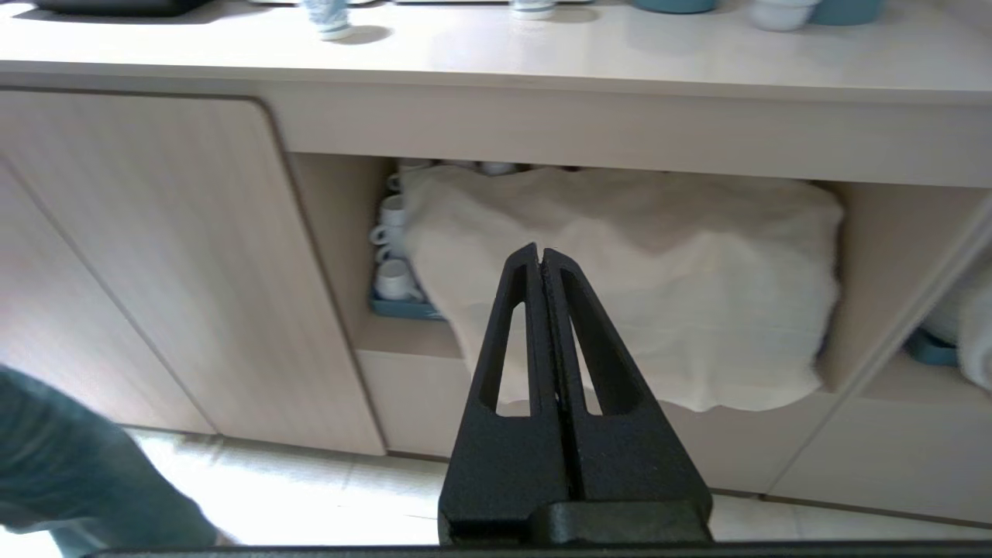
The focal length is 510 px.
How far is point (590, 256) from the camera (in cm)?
79.6
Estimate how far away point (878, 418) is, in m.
0.826
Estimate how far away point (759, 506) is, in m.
1.065
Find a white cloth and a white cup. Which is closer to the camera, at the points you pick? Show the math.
White cloth: at (700, 249), depth ≈ 76.5 cm
White cup: at (394, 276), depth ≈ 90.7 cm
Comparison: 76.5 < 90.7
Answer: white cloth
